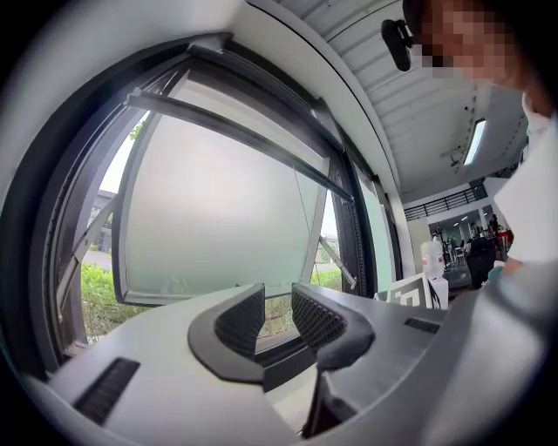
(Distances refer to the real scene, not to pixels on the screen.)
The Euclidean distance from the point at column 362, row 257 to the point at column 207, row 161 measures 27 inches.
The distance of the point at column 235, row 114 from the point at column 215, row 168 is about 9 inches.
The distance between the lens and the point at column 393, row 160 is 65 inches.
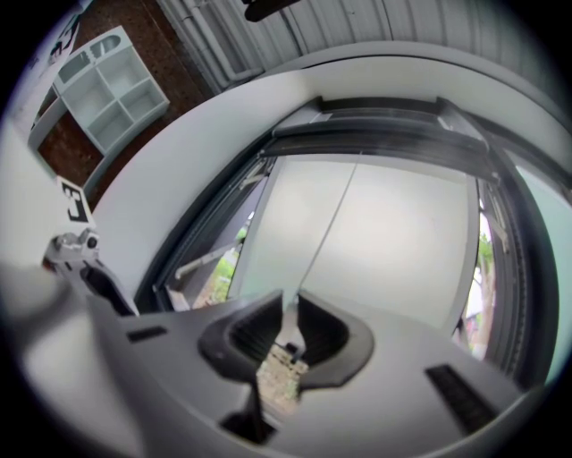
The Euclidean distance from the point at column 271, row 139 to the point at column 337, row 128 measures 12 inches.
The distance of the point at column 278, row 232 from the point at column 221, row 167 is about 14 inches.
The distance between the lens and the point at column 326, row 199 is 19 inches.
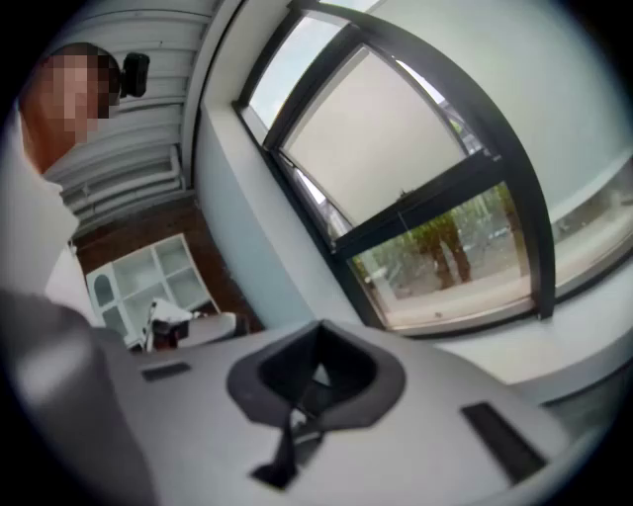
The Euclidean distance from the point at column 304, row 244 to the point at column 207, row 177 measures 42 inches.
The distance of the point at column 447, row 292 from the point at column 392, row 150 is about 36 inches.
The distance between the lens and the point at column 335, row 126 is 27 inches.
